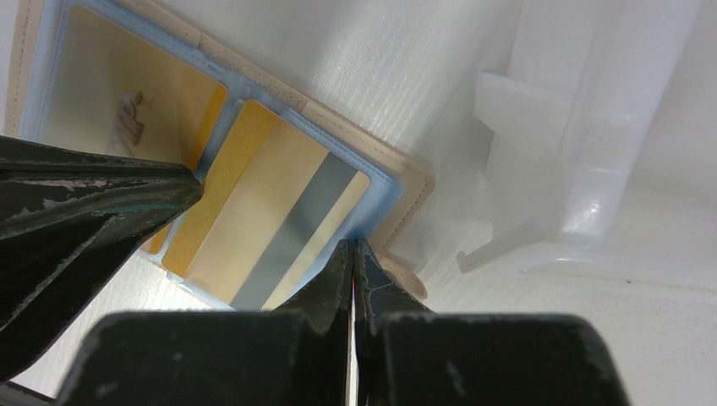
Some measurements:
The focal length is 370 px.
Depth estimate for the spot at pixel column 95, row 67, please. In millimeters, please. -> I'd estimate 134mm.
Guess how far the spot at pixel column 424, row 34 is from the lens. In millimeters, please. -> It's 123mm away.
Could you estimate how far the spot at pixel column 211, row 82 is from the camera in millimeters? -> Estimated at 132mm.
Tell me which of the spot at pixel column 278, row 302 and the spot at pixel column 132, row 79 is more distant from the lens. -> It would be the spot at pixel column 278, row 302.
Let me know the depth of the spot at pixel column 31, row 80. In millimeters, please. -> Maybe 140mm.
